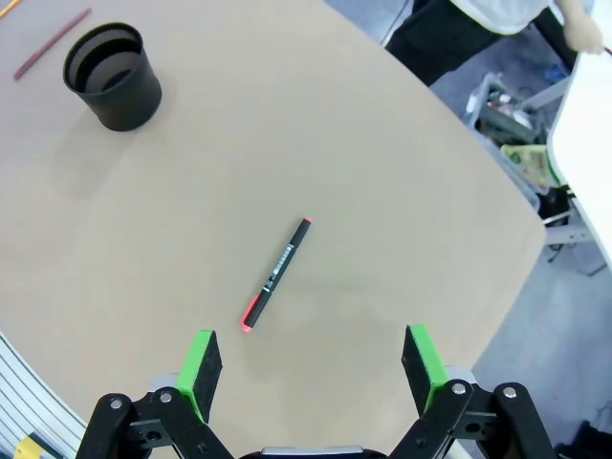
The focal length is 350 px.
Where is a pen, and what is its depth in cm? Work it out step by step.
Location: (258, 305)
Opposite edges: (243, 330), (307, 218)
Size in pixels = sqrt((307 - 243)^2 + (330 - 218)^2) = 129 px
Real size ≈ 13.5 cm
Distance from the camera = focal length * real size / size in pixels = 350 * 13.5 / 129 = 36.6 cm
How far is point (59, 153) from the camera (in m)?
0.32
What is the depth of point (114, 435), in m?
0.07
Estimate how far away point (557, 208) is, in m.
1.43
